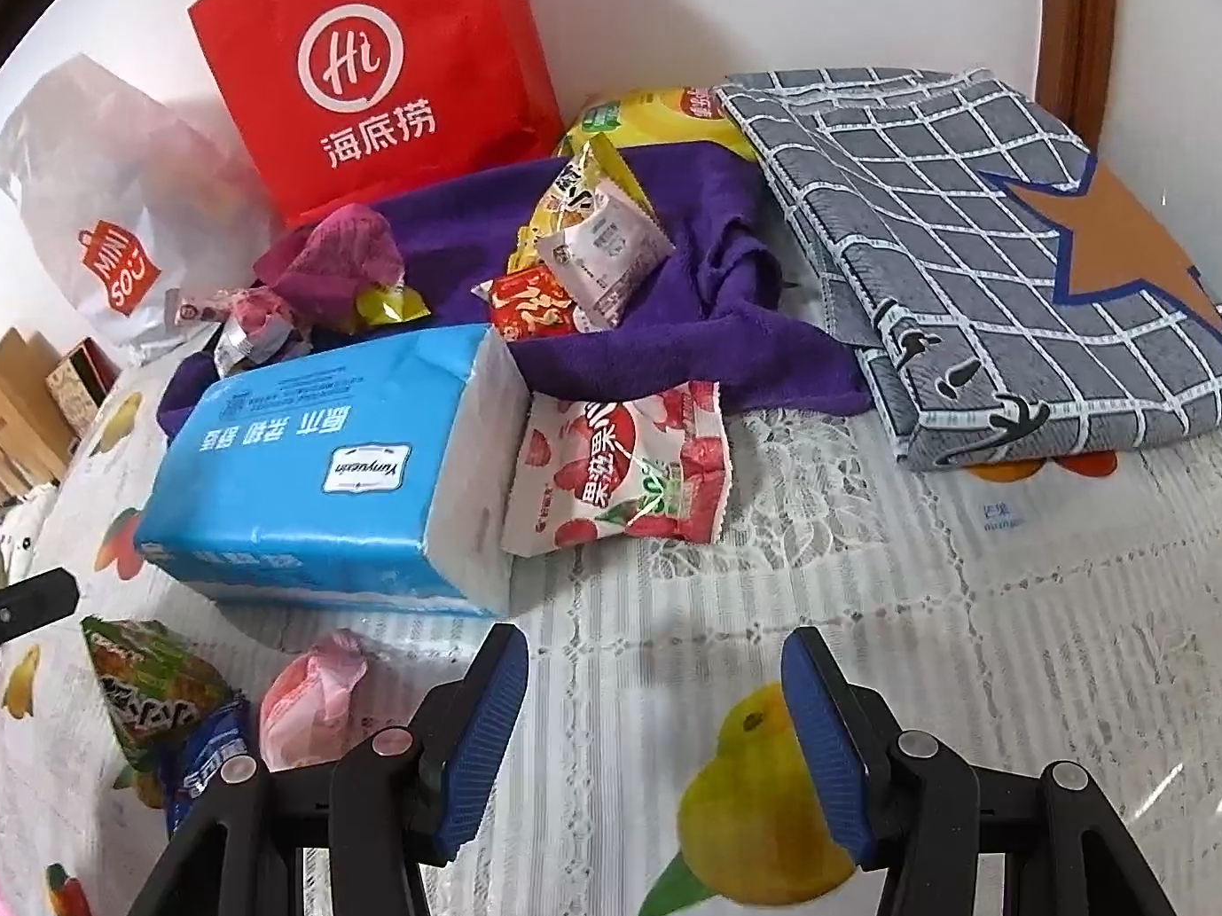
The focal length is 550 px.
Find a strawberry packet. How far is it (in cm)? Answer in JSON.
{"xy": [646, 467], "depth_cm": 16.6}
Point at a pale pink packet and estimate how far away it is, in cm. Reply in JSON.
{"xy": [306, 704], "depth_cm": 12.5}
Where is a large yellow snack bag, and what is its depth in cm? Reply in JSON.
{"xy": [685, 112], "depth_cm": 31.8}
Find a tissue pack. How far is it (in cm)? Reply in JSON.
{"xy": [350, 475], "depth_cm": 13.4}
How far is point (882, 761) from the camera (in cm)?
7.0
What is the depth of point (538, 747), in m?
0.14
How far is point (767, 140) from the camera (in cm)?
23.3
